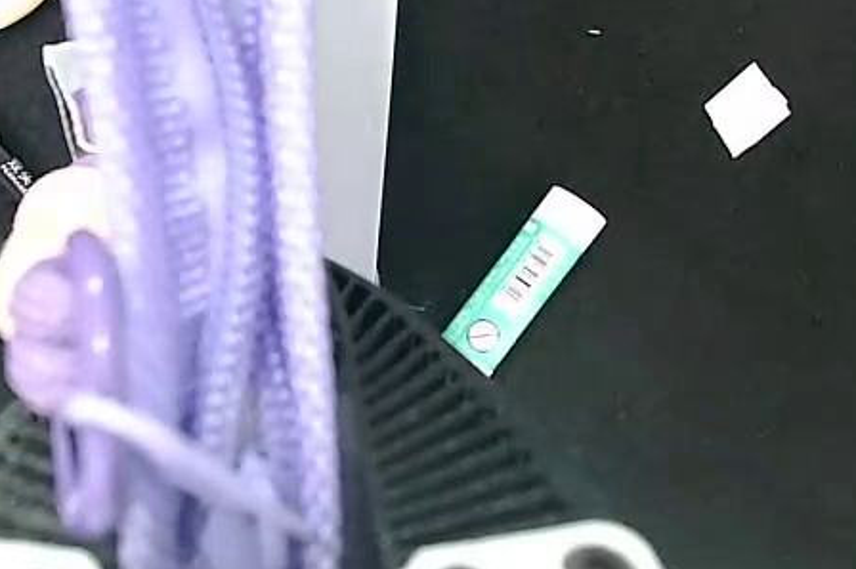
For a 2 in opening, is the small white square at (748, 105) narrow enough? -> yes
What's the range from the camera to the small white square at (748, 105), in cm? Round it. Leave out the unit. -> 28
